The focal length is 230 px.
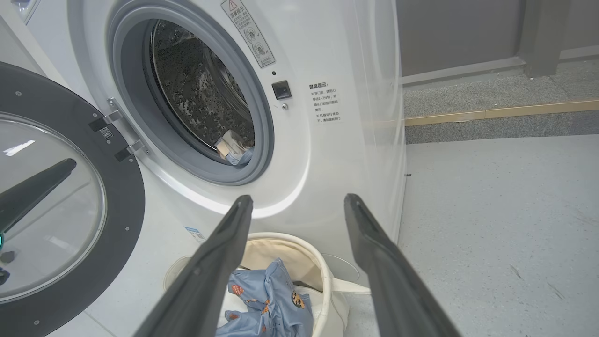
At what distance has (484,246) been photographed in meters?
0.529

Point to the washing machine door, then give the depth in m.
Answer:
(124, 220), 0.490 m

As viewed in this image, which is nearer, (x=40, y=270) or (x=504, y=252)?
(x=40, y=270)

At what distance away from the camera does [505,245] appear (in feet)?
1.684

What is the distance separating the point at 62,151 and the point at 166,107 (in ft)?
0.664

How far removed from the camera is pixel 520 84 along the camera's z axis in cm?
80.7

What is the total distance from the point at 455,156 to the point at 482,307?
525 mm

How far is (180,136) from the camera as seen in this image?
0.531 meters

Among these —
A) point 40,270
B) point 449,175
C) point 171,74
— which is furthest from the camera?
point 449,175

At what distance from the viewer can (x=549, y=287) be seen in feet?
1.378

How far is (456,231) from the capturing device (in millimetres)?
581

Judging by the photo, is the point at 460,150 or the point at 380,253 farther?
the point at 460,150

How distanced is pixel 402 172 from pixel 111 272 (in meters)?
0.760

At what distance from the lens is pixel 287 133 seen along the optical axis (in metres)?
0.346

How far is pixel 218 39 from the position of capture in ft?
0.945

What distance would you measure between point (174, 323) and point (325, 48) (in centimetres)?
24.9

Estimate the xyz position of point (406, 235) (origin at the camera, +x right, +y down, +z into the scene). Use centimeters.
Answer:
(29.7, 18.2, 61.8)

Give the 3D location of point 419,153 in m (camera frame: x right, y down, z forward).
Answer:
(0.472, -0.054, 0.883)
